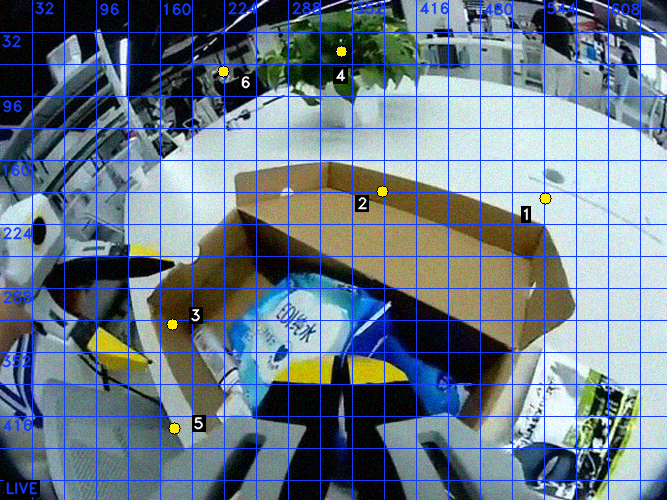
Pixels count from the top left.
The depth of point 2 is 12.1 inches.
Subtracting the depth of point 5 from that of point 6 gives 170.9 inches.
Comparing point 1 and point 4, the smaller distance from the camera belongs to point 1.
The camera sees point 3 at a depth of 9.3 inches.
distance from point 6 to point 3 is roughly 260.2 inches
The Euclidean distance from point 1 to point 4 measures 17.4 inches.
